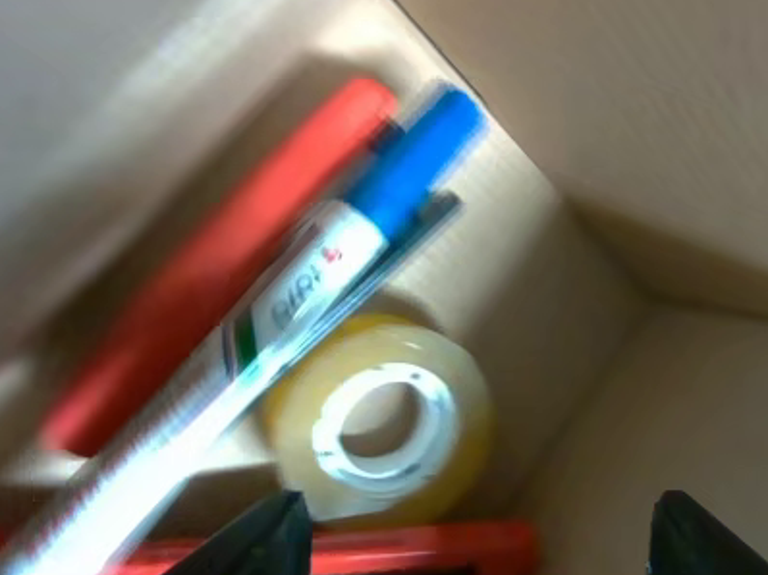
Question: For the tape located at 379,411 to end up at the blue marker located at 91,525, does it shift right or left?
Answer: left

Question: In the displayed image, does the tape located at 379,411 lie down or up relative to the blue marker located at 91,525?
Answer: up

